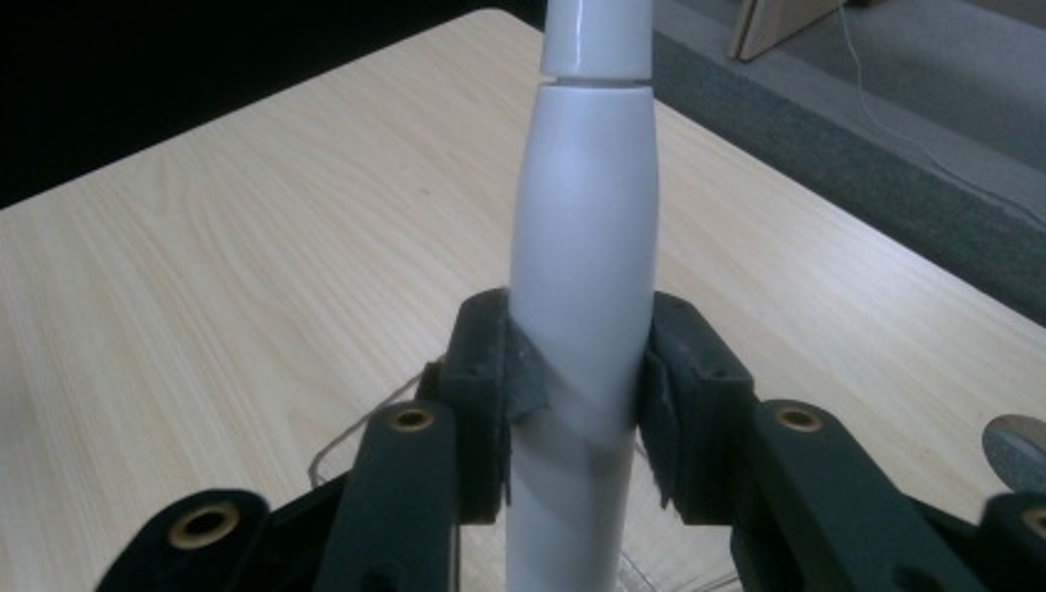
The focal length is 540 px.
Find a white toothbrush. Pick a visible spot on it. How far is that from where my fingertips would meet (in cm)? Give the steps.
Where the fingertips would meet: at (564, 336), depth ≈ 11.2 cm
White toothbrush: at (583, 284), depth ≈ 8.5 cm
Ahead = object depth − fingertip depth = 8.5 − 11.2 = -2.7 cm
Right of the fingertips ≈ 0.1 cm
Down from the fingertips ≈ -1.0 cm
Straight-line distance = √(ahead² + right² + down²) = √((-2.7)² + 0.1² + (-1.0)²) = 2.9 cm
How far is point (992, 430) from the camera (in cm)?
27.9
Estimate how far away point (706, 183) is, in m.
0.38
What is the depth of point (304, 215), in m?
0.37
